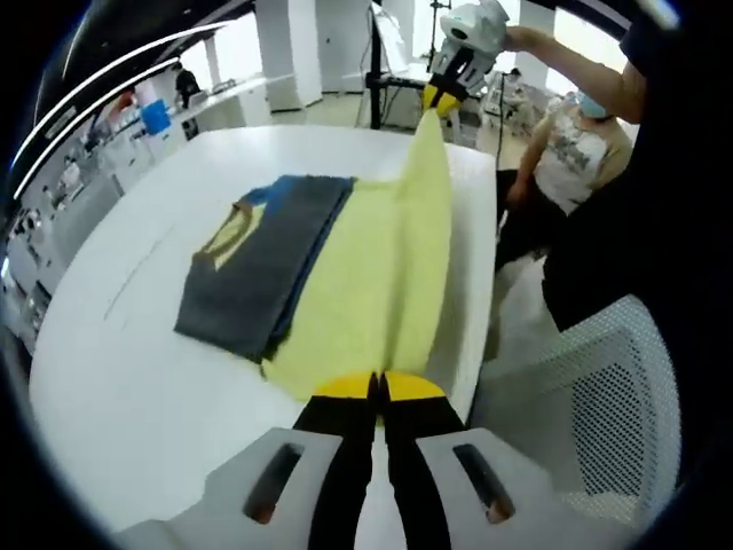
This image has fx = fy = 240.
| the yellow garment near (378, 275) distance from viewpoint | 29 centimeters |
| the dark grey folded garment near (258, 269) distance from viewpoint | 29 centimeters |
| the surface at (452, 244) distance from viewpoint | 32 centimeters |
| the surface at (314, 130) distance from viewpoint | 60 centimeters |
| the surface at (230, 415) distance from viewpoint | 18 centimeters |
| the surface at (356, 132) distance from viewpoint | 57 centimeters |
